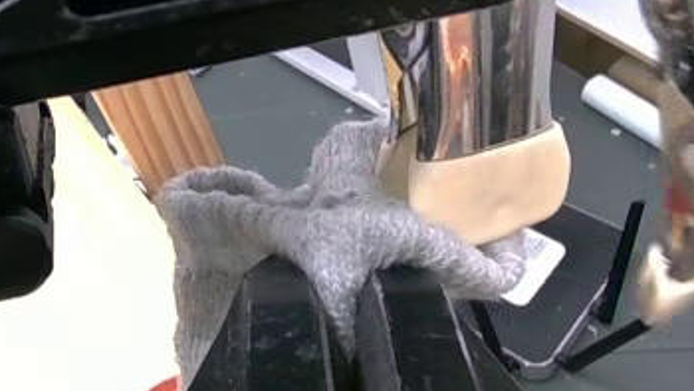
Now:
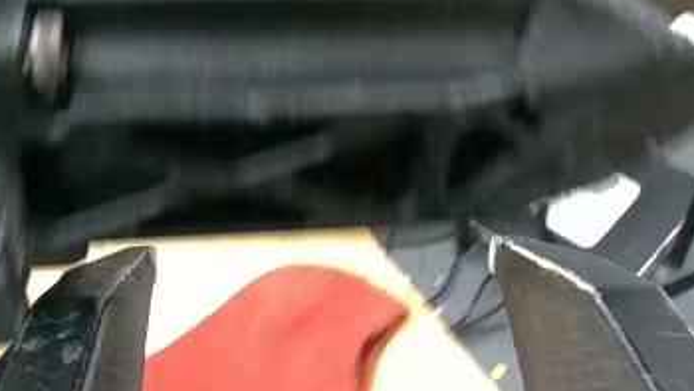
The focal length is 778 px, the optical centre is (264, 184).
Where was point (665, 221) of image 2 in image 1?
[593, 273]
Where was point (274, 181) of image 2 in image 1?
moved
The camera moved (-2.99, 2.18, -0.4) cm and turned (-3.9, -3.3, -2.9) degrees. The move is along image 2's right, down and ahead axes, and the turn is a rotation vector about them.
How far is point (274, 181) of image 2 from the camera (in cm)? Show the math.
In image 1: it moved, so can't triangulate
Depth by eye ≈ 8.8 cm
